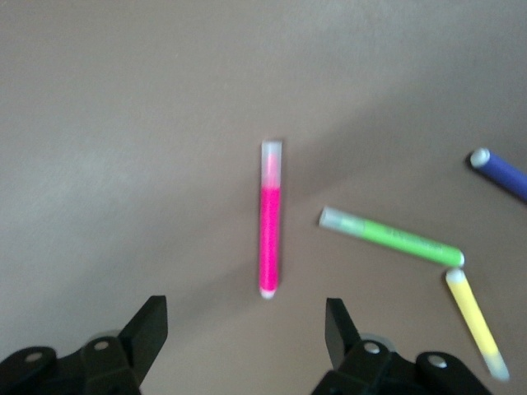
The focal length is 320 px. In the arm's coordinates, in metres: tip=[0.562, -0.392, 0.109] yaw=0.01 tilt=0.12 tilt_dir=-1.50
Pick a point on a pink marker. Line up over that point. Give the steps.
Pink marker: at (270, 229)
Spot straight below the gripper: (252, 245)
Offset right in the picture ≈ 0.015 m
Offset up in the picture ≈ 0.018 m
Picture right, in the arm's axes = (cos(yaw), sin(yaw)) = (cos(0.01), sin(0.01)) = (1.000, 0.010)
Picture up, in the arm's axes = (-sin(yaw), cos(yaw)) = (-0.010, 1.000)
Move = offset right × picture right + offset up × picture up = 0.015 × (1.000, 0.010) + 0.018 × (-0.010, 1.000) = (0.015, 0.018) m
Goal = tip + move = (0.562, -0.392) + (0.015, 0.018) = (0.577, -0.374) m
Length of the move = √(0.015² + 0.018²) = 0.023 m
Lined up before the move (within 0.02 m)? 0.023 ≥ 0.02, so no
